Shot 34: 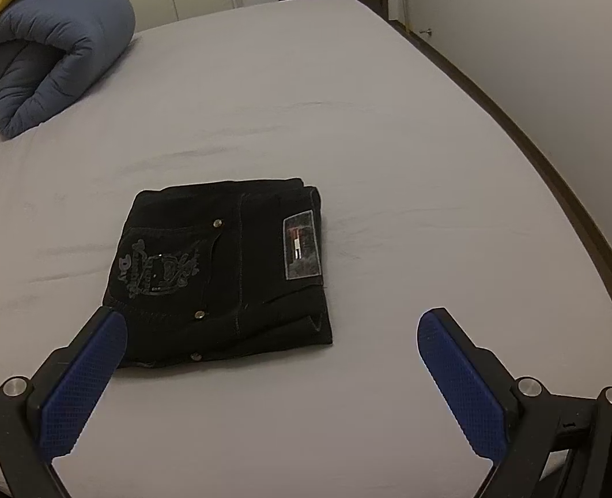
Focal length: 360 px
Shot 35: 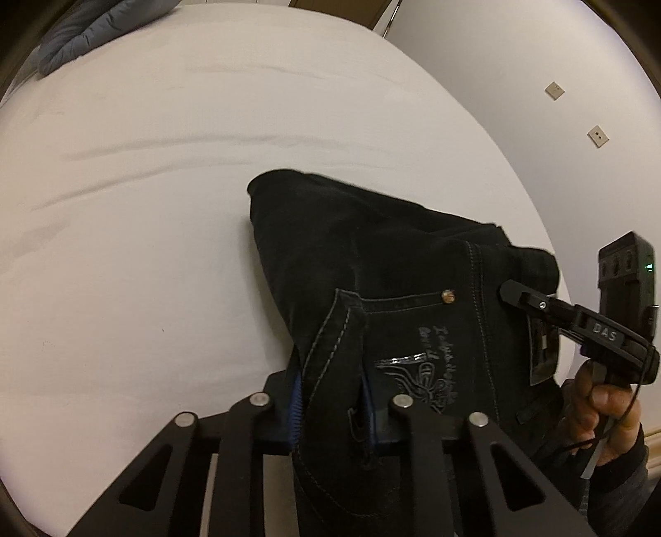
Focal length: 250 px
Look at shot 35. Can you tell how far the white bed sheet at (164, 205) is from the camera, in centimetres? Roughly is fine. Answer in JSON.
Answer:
{"value_cm": 13}
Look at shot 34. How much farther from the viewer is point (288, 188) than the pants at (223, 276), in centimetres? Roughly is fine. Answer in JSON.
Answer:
{"value_cm": 7}
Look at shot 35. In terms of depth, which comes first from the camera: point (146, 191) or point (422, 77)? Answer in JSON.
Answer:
{"value": "point (146, 191)"}
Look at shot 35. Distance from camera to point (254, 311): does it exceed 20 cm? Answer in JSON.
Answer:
{"value": false}
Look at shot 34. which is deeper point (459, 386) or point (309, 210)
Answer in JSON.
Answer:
{"value": "point (309, 210)"}
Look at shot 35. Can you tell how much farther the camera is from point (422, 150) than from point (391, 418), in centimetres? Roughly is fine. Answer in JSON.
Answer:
{"value_cm": 19}
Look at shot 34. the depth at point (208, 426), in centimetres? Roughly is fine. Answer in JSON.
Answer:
{"value_cm": 27}
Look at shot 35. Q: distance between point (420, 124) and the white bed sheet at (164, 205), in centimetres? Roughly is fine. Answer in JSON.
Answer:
{"value_cm": 34}
